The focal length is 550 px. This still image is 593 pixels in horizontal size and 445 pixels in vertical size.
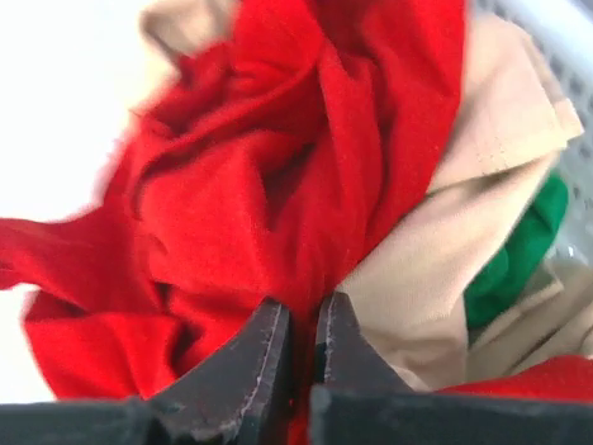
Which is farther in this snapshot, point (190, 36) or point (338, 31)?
point (190, 36)

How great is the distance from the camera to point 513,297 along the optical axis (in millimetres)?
245

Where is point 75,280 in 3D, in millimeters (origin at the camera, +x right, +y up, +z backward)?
(-78, -21, -195)

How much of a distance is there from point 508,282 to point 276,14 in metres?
0.155

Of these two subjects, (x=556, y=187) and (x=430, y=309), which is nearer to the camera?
(x=430, y=309)

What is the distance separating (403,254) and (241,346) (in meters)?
0.065

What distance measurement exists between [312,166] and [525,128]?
61 millimetres

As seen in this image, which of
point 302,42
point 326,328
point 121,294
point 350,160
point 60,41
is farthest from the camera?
point 60,41

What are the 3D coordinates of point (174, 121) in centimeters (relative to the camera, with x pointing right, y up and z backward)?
(-4.3, 3.6, -19.4)

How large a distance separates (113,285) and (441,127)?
12.8 cm

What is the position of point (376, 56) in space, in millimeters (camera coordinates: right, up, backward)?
(24, 49, -162)

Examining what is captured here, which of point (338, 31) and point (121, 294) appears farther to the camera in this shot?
point (121, 294)

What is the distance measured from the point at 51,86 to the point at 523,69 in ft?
0.809

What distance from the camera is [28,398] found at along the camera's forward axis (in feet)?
1.201

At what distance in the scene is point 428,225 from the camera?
0.151m

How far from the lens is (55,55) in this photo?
0.290m

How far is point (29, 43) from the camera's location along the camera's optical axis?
286mm

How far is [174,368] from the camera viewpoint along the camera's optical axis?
0.170 metres

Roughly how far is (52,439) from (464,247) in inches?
5.31

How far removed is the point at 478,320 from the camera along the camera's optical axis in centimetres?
24.5

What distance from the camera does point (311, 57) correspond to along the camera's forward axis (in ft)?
0.547

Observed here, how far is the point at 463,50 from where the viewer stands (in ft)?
0.505

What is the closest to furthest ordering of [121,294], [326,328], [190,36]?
[326,328]
[121,294]
[190,36]
